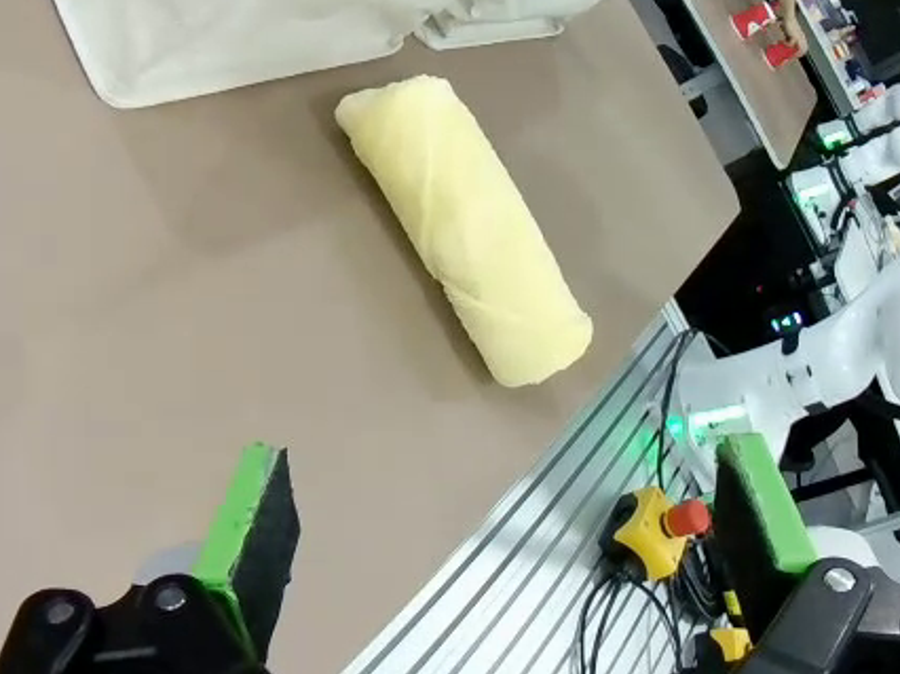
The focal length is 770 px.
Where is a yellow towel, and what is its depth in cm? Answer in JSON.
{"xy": [451, 193], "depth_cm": 48.2}
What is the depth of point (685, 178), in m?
0.98
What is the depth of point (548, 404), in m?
0.56
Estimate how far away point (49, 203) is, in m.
0.33
